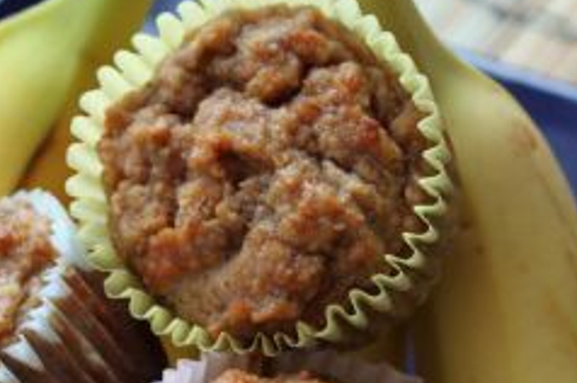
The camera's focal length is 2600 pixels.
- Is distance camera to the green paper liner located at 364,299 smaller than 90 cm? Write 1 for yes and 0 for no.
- 1
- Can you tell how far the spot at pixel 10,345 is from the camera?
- 45 cm.
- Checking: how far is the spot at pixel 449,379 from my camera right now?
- 48 cm.
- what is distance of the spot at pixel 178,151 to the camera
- 46 cm.
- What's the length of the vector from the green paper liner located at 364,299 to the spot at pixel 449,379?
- 4 cm.
